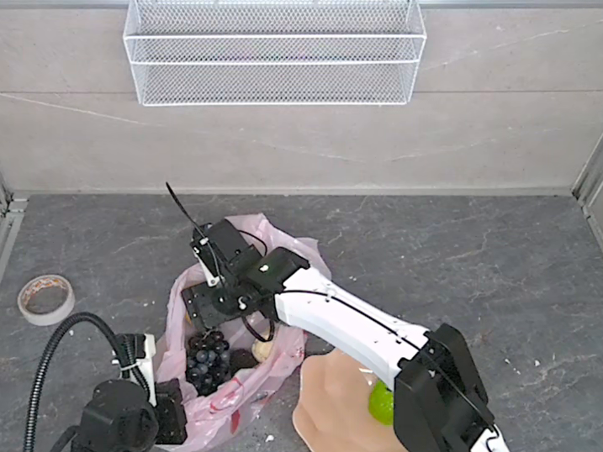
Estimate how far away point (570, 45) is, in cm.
102.0
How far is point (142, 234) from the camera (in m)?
1.167
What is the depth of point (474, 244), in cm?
115.4
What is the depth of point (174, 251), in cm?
114.6
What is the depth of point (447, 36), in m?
0.998
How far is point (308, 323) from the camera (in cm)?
71.3
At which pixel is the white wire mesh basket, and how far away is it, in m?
(183, 56), 0.956 m
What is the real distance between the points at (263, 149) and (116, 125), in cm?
27.9
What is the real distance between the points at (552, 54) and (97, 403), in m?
0.905
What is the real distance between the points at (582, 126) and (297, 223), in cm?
56.3
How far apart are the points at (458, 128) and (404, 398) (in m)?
0.688
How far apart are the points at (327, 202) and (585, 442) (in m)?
0.601
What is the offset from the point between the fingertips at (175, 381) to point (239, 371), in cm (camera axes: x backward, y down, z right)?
1.1, -1.6, 9.0
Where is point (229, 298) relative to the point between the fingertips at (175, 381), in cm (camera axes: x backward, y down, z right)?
3.2, -11.9, 7.7
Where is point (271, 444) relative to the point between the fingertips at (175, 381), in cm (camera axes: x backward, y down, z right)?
-4.6, 10.3, 13.5
